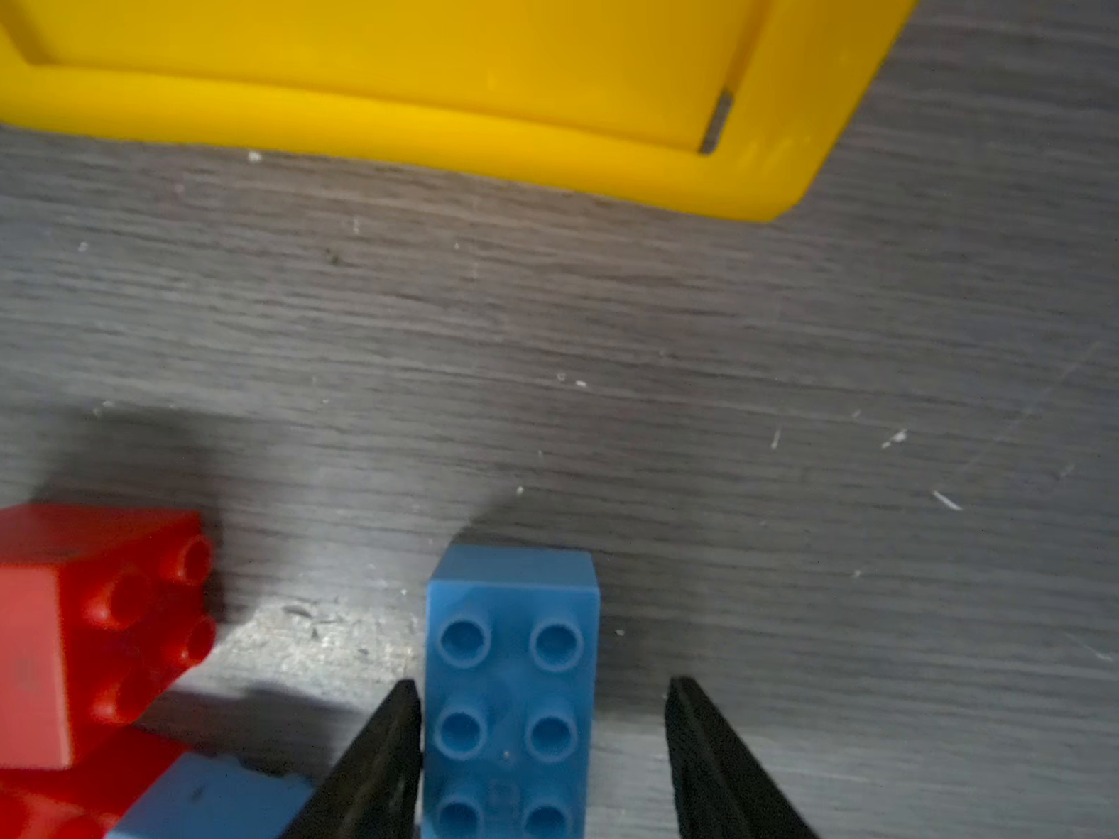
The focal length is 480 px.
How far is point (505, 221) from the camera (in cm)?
9.6
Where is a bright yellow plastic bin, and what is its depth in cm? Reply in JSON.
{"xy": [684, 104], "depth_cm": 6.0}
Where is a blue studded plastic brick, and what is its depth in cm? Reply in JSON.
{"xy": [514, 601], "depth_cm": 8.5}
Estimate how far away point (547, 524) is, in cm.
10.2
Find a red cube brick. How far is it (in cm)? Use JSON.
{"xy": [50, 601], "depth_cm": 7.4}
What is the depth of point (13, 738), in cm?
7.5
